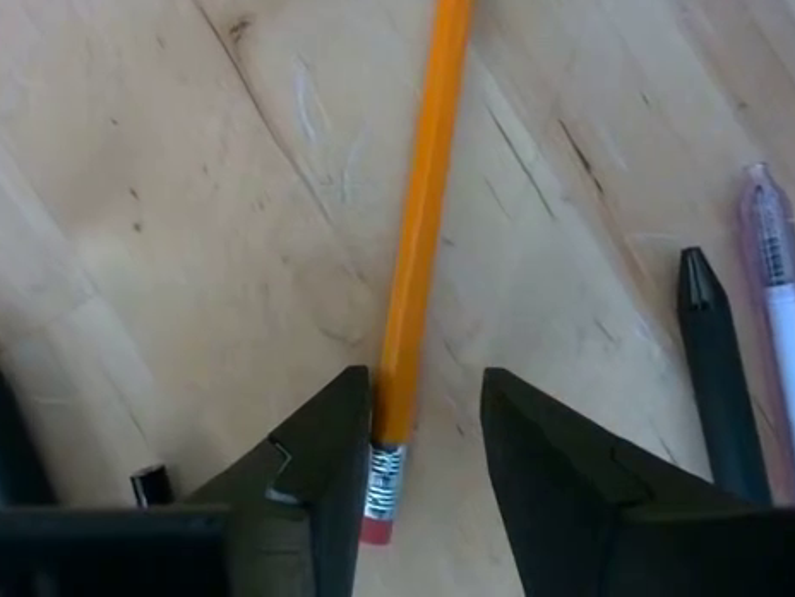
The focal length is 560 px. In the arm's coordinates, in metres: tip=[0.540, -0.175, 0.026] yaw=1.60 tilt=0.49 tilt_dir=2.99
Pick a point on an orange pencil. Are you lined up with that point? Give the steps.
Orange pencil: pixel (418, 256)
Spot straight below the gripper: (427, 390)
Gap right in the image ≈ -0.002 m
Gap up in the image ≈ 0.025 m
Image right, in the arm's axes = (cos(yaw), sin(yaw)) = (cos(1.60), sin(1.60)) = (-0.029, 1.000)
Image up, in the arm's axes = (-sin(yaw), cos(yaw)) = (-1.000, -0.029)
Move = gap right · image right + gap up · image up = -0.002 · (-0.029, 1.000) + 0.025 · (-1.000, -0.029) = (-0.025, -0.003) m
New position = tip + move = (0.540, -0.175) + (-0.025, -0.003) = (0.515, -0.178) m
Distance to move = √((-0.025)² + (-0.003)²) = 0.025 m
Lined up (within 0.02 m)? 0.025 ≥ 0.02, so no
